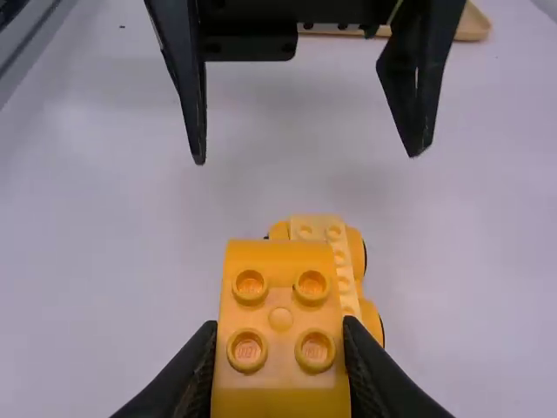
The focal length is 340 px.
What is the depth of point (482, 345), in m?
0.199
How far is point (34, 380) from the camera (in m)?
0.173
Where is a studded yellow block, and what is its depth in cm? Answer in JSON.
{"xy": [279, 359], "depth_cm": 8.0}
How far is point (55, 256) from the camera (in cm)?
21.6
